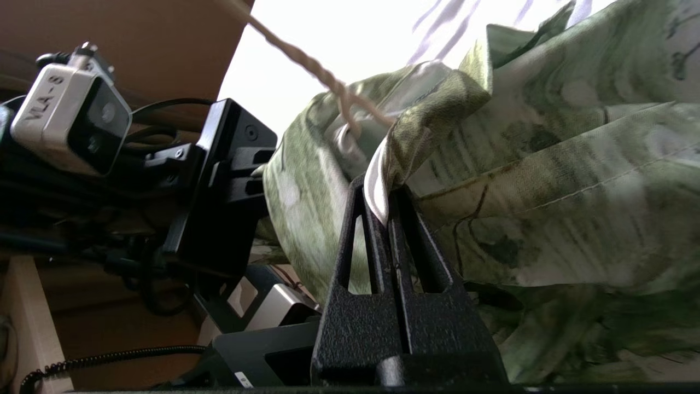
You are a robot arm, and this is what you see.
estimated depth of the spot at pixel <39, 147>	18 centimetres
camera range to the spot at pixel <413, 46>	49 centimetres
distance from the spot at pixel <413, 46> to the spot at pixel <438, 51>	4 centimetres
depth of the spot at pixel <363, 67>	54 centimetres
